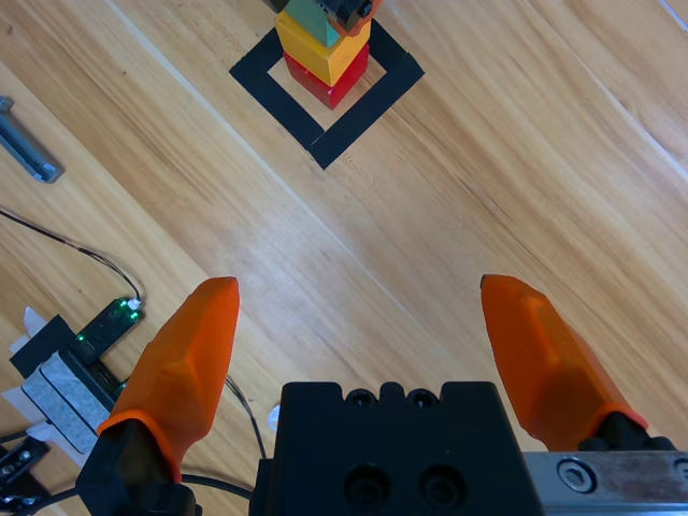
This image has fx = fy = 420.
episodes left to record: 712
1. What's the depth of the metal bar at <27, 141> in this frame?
31.2 centimeters.
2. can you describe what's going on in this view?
A gripper with two orange fingertips is held open over a light wooden surface. Near the top, a few colored blocks are stacked inside a black taped outline, with part of another orange and black device at the very top. Some small electronics with green lights and dark cables sit at the lower left.
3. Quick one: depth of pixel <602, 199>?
30.9 centimeters.
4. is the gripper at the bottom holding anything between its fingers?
no, there's nothing between its fingers.
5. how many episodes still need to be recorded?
there are 712 episodes left to record.
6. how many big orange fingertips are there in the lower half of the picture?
two orange fingertips
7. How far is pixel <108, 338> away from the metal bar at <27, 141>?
15.9 centimeters.
